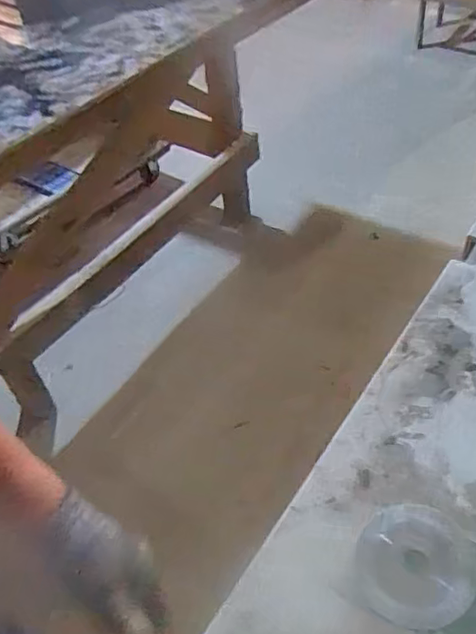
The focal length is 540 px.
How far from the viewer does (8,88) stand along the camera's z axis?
0.868m

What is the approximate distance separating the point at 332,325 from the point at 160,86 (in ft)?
3.116

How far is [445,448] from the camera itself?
0.455m

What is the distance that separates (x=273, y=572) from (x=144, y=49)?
2.804ft

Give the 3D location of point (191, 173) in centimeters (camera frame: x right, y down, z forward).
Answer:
(-14.9, -53.1, 223.1)

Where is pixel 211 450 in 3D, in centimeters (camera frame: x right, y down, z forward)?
(-5.8, 35.8, 140.2)

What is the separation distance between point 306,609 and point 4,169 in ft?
2.297

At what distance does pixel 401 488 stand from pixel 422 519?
0.104 ft

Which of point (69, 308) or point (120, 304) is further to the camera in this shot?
point (120, 304)

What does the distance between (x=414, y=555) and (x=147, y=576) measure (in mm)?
216

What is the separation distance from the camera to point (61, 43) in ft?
3.174

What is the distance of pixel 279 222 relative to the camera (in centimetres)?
207.2

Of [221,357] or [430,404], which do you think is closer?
[430,404]

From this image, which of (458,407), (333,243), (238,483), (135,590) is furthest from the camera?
(333,243)

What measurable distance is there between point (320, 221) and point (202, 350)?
2.388 ft

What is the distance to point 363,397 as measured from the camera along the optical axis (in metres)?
0.508

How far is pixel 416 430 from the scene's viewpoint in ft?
1.546

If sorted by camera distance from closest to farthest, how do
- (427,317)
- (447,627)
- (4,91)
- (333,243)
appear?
(447,627) → (427,317) → (4,91) → (333,243)

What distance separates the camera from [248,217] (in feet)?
6.738

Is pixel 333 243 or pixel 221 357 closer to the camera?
pixel 221 357

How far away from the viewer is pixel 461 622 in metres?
0.350

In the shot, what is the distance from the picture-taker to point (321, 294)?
2021 millimetres

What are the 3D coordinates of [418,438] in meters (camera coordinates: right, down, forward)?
(0.169, 0.114, 0.466)
